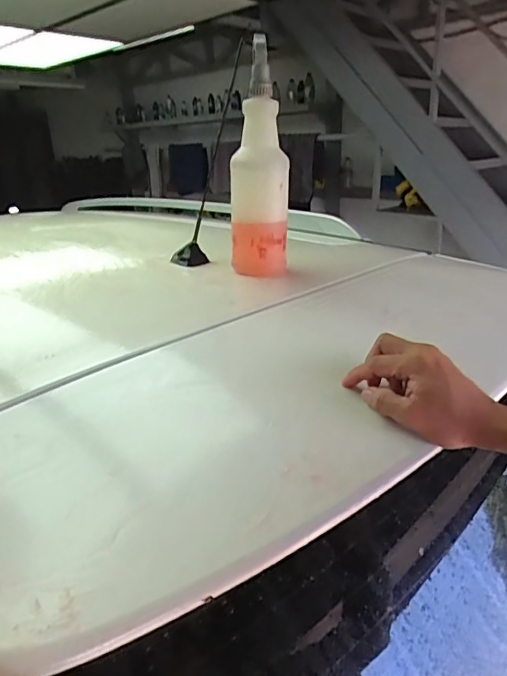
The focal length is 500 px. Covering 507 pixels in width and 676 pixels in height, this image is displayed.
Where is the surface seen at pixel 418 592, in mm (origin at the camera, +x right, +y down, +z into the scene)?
(142, 220, 431)

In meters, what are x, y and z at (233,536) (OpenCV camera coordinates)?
(-0.013, 0.129, 0.324)

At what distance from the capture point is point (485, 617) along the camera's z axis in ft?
1.463

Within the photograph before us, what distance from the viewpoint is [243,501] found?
13.69 inches

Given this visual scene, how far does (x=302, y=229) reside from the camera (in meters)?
1.258

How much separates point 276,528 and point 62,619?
135mm

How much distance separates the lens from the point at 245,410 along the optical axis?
0.424 meters

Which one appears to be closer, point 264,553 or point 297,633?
point 264,553

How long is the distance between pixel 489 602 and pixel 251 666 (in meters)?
0.241

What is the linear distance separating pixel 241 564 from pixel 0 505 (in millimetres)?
175

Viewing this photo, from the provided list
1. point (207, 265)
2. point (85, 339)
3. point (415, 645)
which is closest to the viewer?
point (415, 645)

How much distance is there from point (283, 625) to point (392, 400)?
7.59 inches

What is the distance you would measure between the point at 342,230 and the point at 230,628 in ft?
3.187

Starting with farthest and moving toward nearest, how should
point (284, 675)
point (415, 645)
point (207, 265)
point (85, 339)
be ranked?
point (85, 339), point (207, 265), point (415, 645), point (284, 675)

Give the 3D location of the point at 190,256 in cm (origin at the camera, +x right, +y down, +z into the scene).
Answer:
(-10.3, -13.3, 81.6)

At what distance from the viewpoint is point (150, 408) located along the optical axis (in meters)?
0.427

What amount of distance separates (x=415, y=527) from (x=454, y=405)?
0.146m

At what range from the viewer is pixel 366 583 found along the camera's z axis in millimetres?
420

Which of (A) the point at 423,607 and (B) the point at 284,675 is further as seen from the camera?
(A) the point at 423,607

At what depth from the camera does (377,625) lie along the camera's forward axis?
1.323ft

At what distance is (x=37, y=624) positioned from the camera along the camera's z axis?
27.4cm

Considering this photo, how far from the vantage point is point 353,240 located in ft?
3.830

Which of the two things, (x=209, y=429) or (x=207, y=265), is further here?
(x=207, y=265)
